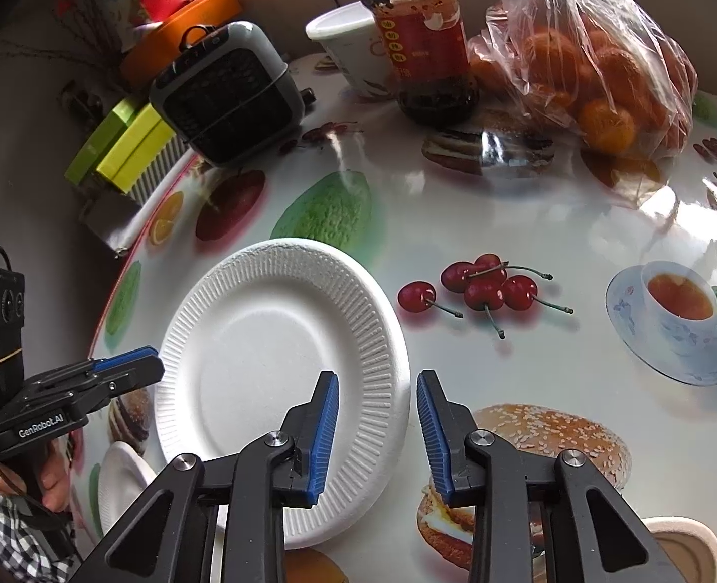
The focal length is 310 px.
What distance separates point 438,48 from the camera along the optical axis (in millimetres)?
149

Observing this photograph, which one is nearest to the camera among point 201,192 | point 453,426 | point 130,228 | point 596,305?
point 453,426

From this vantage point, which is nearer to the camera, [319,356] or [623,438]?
[623,438]

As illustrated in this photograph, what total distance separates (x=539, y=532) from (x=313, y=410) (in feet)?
0.359

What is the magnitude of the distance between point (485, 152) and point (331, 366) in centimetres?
16.6

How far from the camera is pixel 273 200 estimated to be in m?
0.235

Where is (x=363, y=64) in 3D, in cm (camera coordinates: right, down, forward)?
(0.1, -19.6, 21.5)

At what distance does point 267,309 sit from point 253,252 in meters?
0.038

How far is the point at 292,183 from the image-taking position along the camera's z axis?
23.6 centimetres

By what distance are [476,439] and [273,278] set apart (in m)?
0.143

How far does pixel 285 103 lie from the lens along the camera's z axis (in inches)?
9.45

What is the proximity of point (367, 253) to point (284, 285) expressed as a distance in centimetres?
5.2

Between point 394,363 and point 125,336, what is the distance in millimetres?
288

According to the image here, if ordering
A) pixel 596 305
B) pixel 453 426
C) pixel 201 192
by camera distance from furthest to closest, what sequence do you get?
pixel 201 192
pixel 596 305
pixel 453 426

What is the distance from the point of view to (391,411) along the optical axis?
0.392 ft

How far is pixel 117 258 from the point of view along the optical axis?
0.378 metres

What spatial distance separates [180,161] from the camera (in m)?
0.414

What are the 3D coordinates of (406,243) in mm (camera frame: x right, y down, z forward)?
(27, -27, 171)

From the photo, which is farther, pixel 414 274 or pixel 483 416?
pixel 414 274

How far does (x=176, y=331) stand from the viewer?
0.189 metres

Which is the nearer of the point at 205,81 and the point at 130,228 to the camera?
the point at 205,81

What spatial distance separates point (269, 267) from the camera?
18.2 cm

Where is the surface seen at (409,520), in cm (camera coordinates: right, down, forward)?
(2.1, 10.3, 10.9)
